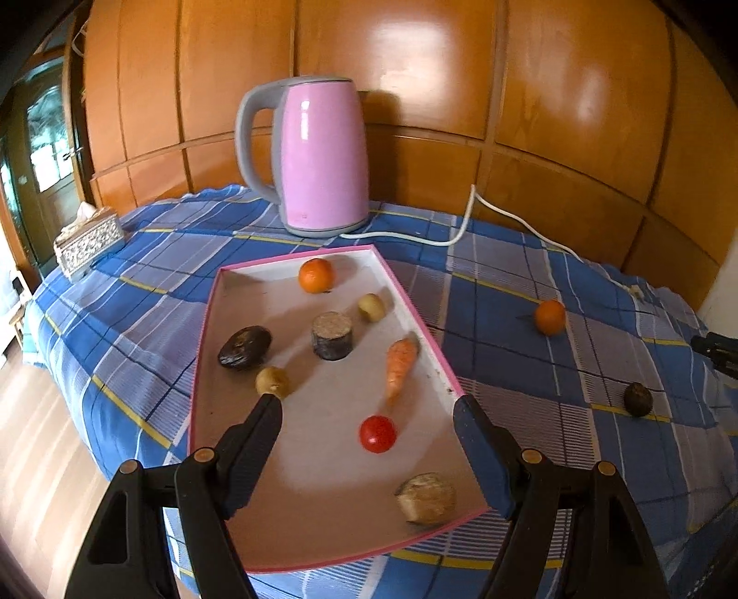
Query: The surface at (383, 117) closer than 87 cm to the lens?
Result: Yes
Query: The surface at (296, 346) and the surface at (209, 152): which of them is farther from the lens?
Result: The surface at (209, 152)
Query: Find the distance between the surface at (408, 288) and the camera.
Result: 32.0 cm
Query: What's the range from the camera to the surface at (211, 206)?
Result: 55.0 cm
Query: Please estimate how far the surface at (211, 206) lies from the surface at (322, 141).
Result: 38.4 cm
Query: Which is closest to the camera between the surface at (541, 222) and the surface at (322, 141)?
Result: The surface at (322, 141)
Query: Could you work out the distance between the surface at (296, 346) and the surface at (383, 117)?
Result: 45.2 cm
